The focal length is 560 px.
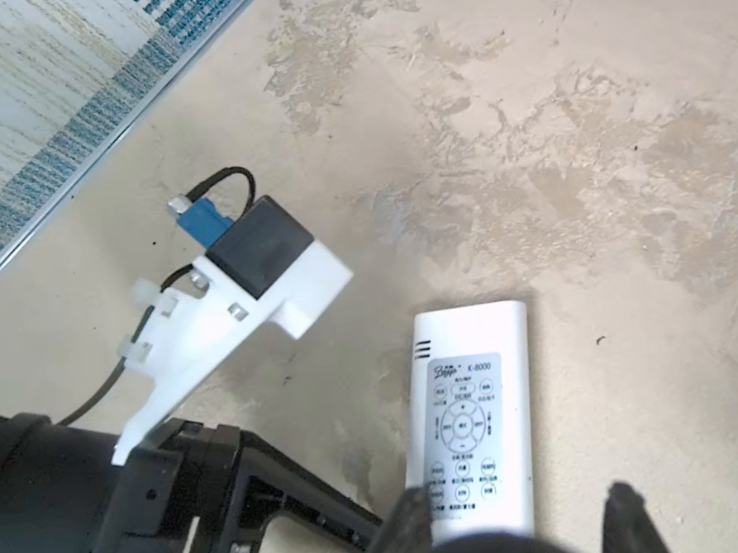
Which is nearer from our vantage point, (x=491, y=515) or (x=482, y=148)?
(x=491, y=515)

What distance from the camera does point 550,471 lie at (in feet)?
0.761

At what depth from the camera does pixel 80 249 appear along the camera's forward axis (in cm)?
45.4

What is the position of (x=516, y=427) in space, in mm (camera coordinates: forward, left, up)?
(229, -62, -58)

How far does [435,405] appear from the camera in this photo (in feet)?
0.824

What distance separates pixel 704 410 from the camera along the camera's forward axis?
20.5 cm

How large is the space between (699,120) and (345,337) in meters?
0.210

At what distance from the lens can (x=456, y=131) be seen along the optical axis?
0.319 metres

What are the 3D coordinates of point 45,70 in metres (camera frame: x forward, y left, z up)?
(0.523, 0.252, 0.162)

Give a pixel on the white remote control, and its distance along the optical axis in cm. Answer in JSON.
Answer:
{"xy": [473, 404], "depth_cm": 24.1}

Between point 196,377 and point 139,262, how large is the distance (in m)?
0.227

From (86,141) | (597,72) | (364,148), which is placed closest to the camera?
(597,72)

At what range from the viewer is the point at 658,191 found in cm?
24.3

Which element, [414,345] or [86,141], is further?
[86,141]

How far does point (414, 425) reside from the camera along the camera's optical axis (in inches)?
10.14

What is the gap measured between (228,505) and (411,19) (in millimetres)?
299

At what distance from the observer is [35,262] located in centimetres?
47.6

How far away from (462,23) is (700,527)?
0.967ft
